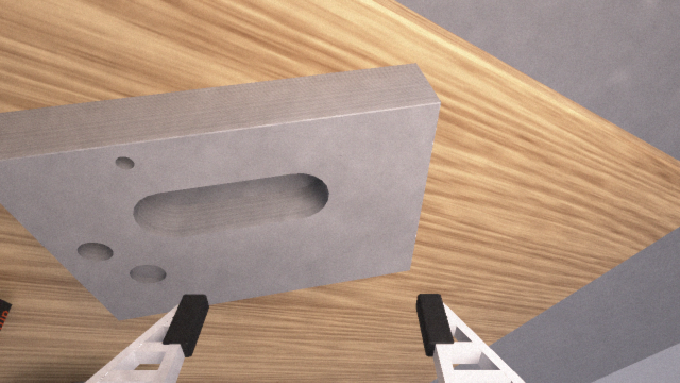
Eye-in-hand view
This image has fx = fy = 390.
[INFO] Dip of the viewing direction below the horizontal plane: 43 degrees
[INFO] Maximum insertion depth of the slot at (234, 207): 0.02 metres
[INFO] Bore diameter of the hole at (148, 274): 0.02 metres
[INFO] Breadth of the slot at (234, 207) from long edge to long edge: 0.03 metres
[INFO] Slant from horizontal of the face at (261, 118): 90 degrees
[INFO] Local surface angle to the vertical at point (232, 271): 90 degrees
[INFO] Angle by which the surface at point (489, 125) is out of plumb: 90 degrees
